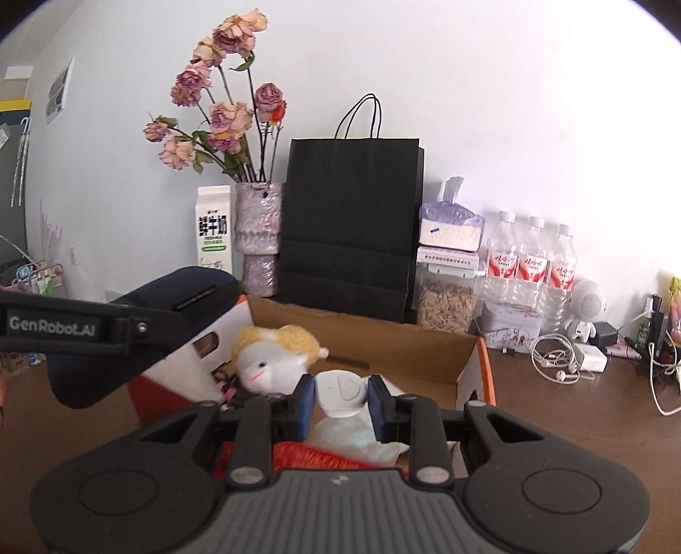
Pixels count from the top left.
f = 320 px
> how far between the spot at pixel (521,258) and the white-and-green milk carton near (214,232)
23.3in.
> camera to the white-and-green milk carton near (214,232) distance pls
23.0in.
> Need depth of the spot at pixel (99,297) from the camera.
44.7in.
